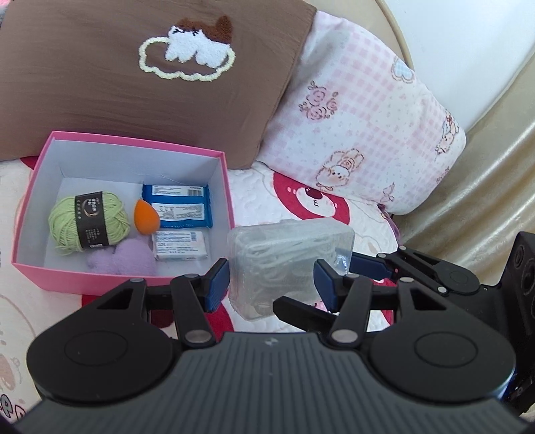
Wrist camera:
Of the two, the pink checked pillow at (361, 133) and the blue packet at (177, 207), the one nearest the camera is the blue packet.
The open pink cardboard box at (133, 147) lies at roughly 328 mm from the camera.
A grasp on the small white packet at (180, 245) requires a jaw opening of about 46 mm.
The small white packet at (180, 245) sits 362 mm from the camera.
